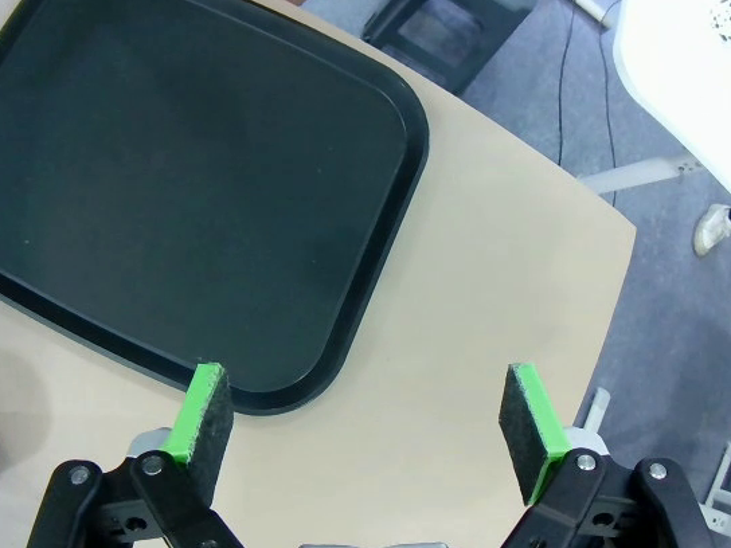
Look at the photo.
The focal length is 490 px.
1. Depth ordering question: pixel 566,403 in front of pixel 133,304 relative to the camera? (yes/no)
no
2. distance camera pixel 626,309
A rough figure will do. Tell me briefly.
I'd say 58 inches.
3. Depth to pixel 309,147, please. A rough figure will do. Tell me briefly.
It's roughly 13 inches from the lens.
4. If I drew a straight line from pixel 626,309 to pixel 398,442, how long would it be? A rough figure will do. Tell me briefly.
55 inches
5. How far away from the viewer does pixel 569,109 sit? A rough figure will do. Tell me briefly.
It's about 57 inches away.
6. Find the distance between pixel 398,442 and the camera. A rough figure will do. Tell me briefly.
Its depth is about 14 inches.
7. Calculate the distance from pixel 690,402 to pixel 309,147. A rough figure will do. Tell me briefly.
About 75 inches apart.
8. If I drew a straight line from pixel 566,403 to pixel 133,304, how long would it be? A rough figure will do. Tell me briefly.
I'd say 14 inches.
